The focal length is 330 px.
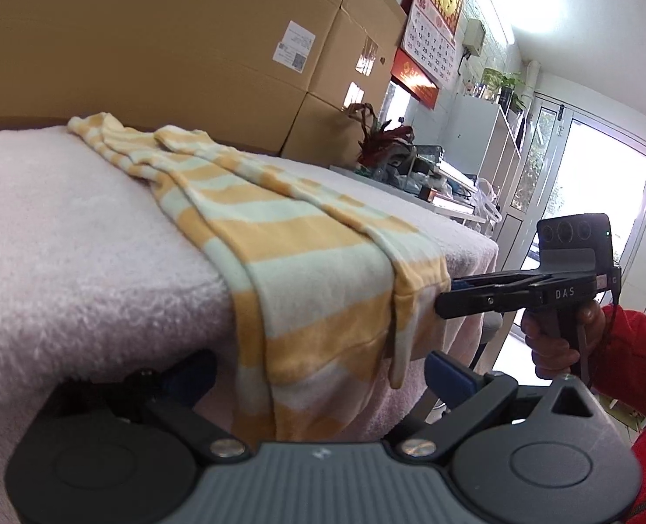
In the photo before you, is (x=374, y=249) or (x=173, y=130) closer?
(x=374, y=249)

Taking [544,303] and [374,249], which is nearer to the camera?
[374,249]

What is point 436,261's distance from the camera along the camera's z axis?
0.21 metres

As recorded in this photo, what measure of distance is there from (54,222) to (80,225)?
0.01 m

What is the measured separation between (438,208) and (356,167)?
0.796 ft

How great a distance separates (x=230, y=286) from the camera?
9.8 cm

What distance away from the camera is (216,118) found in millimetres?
499

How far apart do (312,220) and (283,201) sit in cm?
2.6

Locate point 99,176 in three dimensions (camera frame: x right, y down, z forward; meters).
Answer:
(-0.138, -0.054, 0.163)

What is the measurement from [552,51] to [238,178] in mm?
2303

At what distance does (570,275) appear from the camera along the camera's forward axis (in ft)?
0.68

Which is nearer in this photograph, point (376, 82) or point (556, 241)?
point (556, 241)

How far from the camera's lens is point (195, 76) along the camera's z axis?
0.43 meters

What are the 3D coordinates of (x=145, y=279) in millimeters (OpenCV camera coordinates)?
(-50, 5, 83)

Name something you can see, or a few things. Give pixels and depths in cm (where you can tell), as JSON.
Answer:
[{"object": "red sleeve", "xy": [630, 346]}, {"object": "pink towelling table cover", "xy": [74, 254], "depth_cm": 8.0}, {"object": "glass door", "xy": [599, 193]}, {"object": "striped orange-and-pale garment", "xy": [297, 228], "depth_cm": 14.3}, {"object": "potted plant", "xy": [504, 89], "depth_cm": 124.8}]

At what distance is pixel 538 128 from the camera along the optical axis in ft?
5.97

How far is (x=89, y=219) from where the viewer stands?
0.11 meters

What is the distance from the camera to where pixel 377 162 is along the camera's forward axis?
771mm
